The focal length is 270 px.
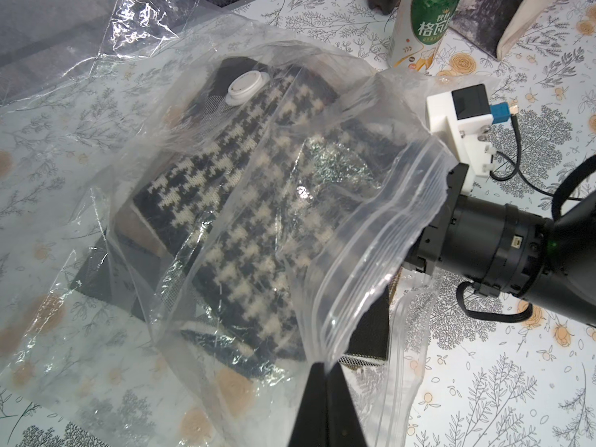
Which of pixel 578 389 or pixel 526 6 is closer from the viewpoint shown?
pixel 578 389

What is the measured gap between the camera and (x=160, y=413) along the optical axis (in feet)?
0.933

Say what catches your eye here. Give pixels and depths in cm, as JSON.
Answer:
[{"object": "vacuum bag", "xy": [58, 233], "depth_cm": 34.8}, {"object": "folded black-and-cream houndstooth scarf", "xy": [250, 216], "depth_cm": 23.7}]

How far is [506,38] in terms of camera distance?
0.359m

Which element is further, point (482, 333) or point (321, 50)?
point (321, 50)

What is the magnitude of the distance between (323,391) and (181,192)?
0.692ft

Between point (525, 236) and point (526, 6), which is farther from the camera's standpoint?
point (526, 6)

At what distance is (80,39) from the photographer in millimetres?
407

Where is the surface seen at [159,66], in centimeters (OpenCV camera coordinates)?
(-20.3, -21.8, 41.6)

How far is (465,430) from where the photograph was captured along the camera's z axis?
0.256 m

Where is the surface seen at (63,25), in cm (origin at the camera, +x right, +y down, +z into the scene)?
(-31.7, -25.3, 39.2)

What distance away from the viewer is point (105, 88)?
40.9cm

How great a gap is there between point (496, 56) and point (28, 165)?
0.674m

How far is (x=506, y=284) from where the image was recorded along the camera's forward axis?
169 millimetres

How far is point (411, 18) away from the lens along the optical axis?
0.309 m

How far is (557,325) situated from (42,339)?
566 mm

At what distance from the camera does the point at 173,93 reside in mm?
399

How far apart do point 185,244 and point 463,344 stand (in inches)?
11.72
